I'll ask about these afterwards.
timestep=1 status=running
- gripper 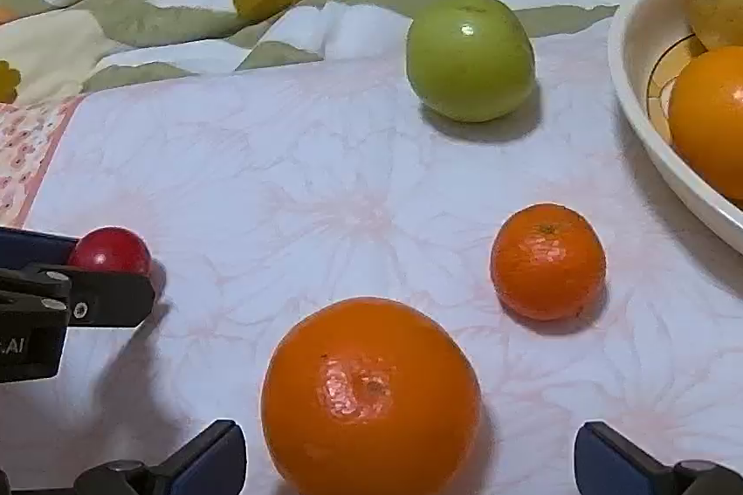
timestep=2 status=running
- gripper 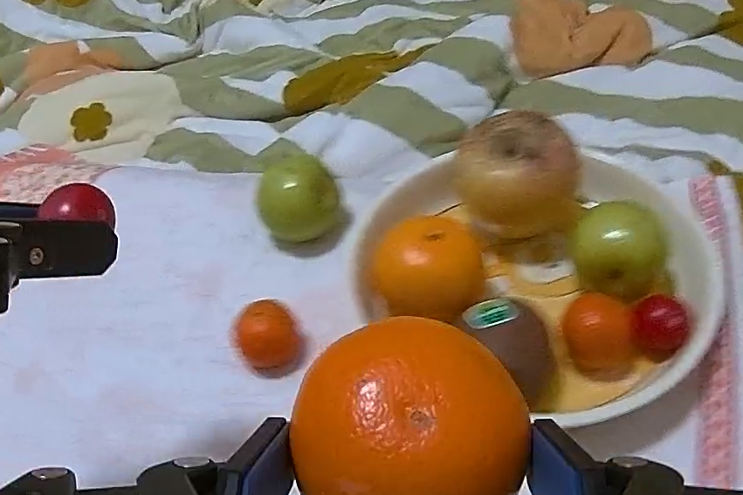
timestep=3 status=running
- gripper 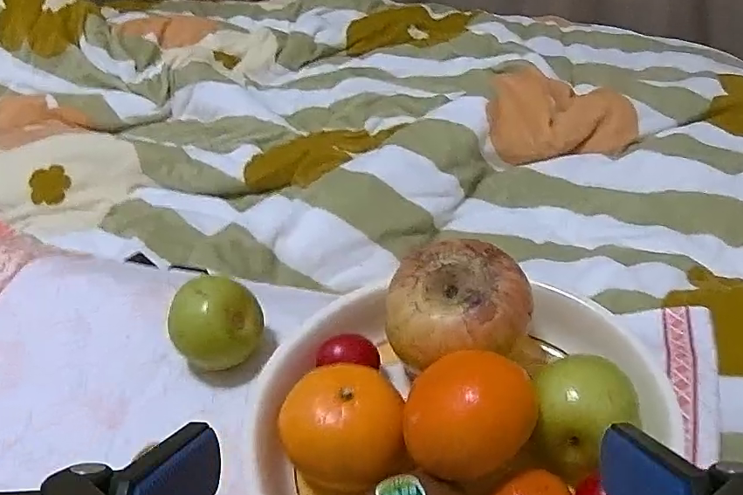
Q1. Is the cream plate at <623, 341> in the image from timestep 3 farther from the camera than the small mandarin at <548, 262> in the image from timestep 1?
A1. yes

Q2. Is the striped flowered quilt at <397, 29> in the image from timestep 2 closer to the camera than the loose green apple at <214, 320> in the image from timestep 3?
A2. no

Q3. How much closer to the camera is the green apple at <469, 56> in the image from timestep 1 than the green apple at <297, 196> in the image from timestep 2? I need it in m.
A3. 0.150 m

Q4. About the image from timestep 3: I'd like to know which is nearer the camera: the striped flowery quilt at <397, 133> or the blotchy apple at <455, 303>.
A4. the blotchy apple

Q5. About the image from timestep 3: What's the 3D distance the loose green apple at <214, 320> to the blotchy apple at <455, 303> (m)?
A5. approximately 0.129 m

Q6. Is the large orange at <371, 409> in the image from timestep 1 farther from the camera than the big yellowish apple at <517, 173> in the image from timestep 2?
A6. no

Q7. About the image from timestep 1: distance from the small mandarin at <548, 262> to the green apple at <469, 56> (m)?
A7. approximately 0.090 m

